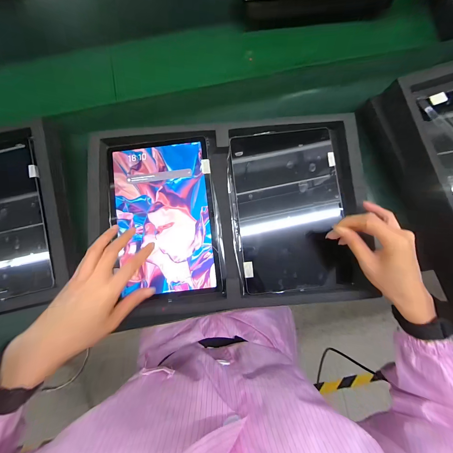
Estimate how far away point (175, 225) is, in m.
0.355
